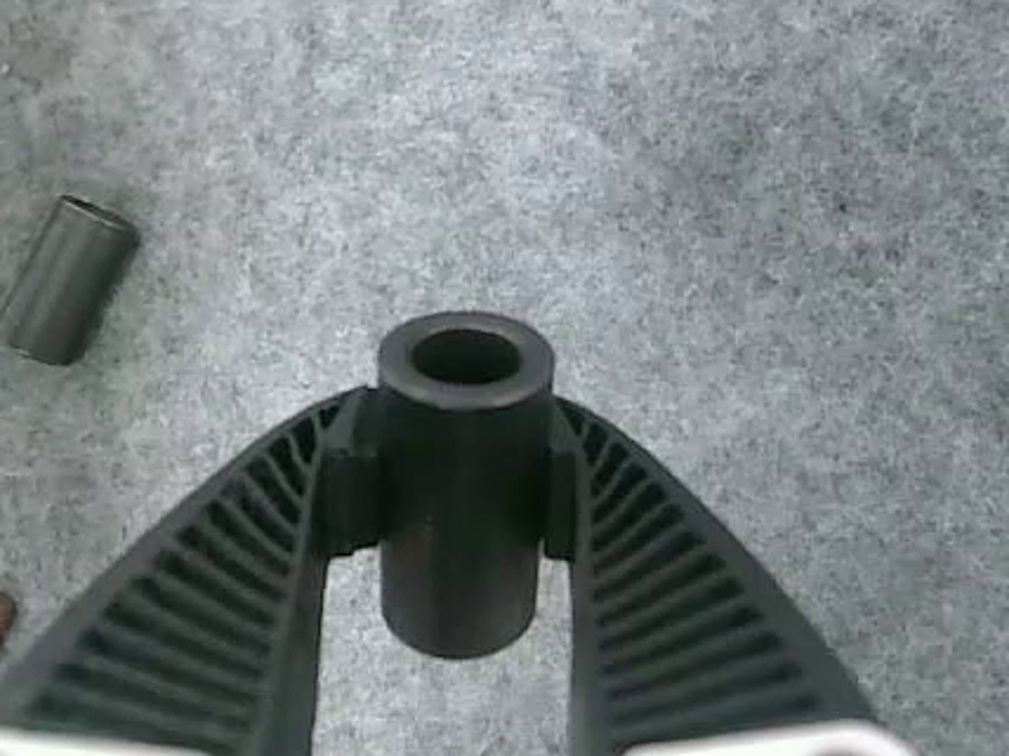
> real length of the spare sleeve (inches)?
1.4 inches
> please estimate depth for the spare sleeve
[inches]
9.2 inches
